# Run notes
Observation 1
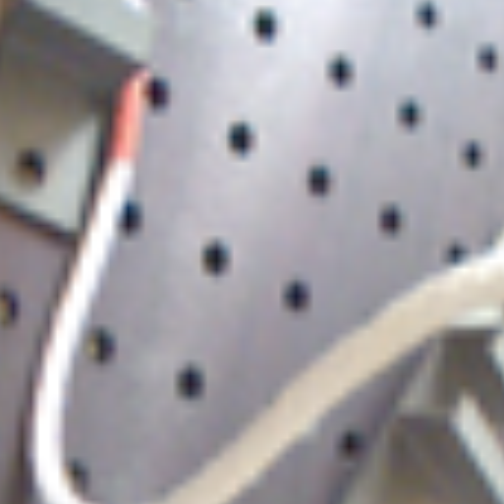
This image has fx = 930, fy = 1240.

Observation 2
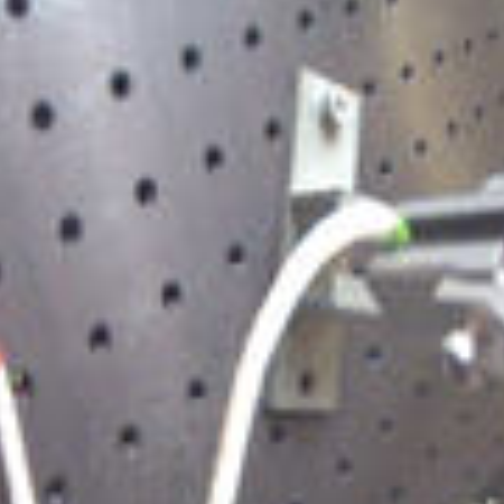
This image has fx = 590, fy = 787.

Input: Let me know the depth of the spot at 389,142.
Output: 22.9 centimetres
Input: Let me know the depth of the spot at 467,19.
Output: 26.2 centimetres
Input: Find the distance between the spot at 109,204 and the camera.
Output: 16.4 centimetres
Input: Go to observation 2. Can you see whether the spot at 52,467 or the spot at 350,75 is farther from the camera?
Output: The spot at 350,75
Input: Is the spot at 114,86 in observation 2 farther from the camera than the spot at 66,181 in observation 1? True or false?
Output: False
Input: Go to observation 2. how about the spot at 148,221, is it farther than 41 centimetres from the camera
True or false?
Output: False
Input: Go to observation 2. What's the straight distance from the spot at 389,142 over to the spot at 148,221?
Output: 10.6 centimetres
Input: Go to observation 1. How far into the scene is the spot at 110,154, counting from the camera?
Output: 22.0 centimetres
